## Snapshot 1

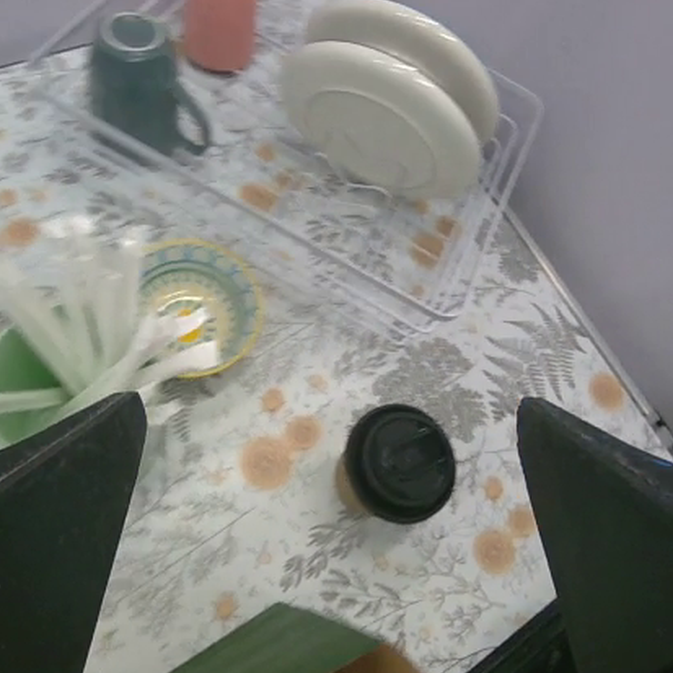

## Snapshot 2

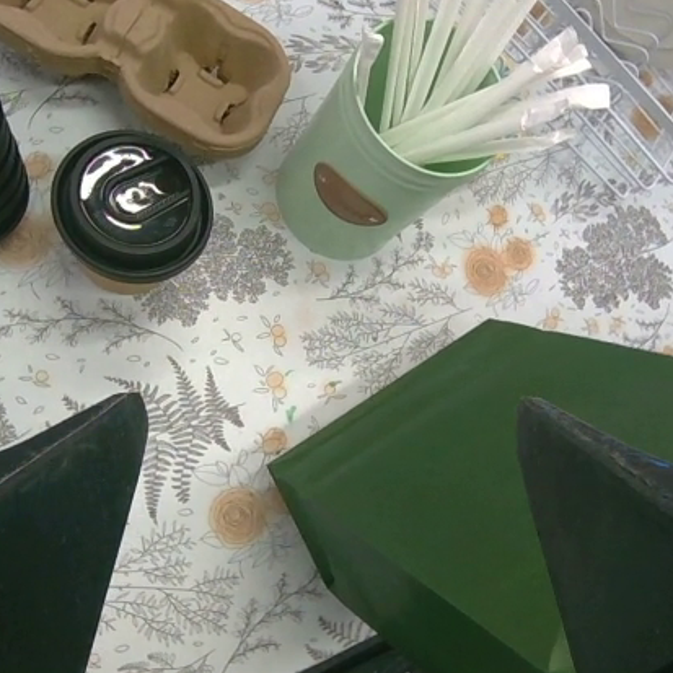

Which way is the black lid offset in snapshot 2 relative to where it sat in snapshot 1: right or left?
left
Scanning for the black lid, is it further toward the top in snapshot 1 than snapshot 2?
no
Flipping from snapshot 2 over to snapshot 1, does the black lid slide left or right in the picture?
right
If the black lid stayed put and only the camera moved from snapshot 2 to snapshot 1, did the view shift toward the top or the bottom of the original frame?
the top
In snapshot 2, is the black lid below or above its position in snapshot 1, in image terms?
above
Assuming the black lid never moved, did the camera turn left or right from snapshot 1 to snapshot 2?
right
